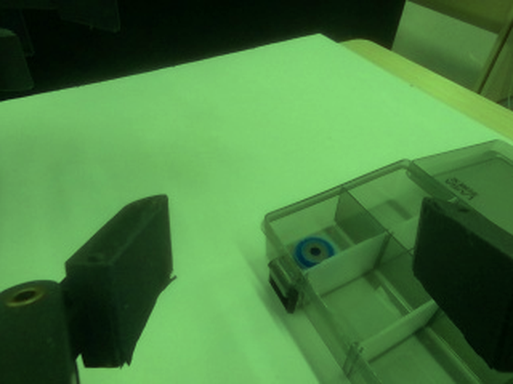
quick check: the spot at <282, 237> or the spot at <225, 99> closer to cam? spot at <282, 237>
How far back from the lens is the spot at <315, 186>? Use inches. 12.2
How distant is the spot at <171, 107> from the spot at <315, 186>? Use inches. 8.0
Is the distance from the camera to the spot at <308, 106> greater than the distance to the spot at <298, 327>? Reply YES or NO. YES
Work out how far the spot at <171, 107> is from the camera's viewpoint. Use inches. 16.1
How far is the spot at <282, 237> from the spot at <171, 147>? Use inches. 6.5
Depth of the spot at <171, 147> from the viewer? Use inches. 13.9
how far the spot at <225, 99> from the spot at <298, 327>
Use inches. 11.4
